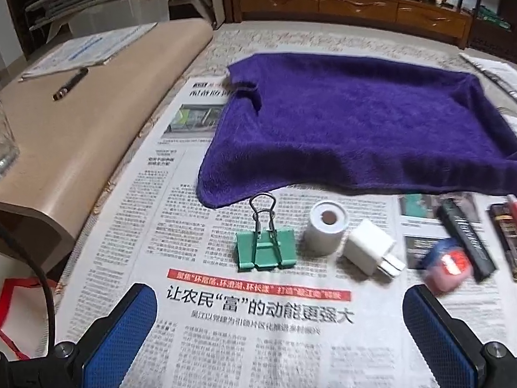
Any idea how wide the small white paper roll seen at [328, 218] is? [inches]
1.0 inches

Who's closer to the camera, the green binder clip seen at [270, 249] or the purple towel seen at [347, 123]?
the green binder clip

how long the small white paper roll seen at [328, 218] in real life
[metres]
0.041 metres

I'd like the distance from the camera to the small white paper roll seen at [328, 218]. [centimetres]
21.0 centimetres

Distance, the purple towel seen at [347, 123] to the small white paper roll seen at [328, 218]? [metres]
0.151 metres

